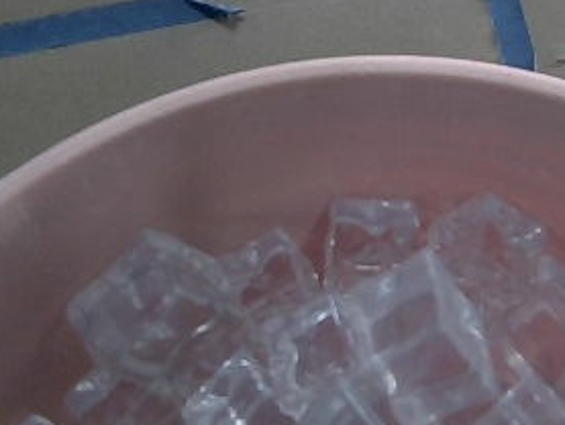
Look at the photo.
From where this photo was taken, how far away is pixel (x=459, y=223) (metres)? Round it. 0.19 metres
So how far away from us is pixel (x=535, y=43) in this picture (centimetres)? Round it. 26 centimetres
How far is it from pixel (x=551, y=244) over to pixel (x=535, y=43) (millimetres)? 88 millimetres
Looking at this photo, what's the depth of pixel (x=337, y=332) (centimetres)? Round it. 19 centimetres
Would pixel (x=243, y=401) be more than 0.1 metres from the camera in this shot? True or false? true
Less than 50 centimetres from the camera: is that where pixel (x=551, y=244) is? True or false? true
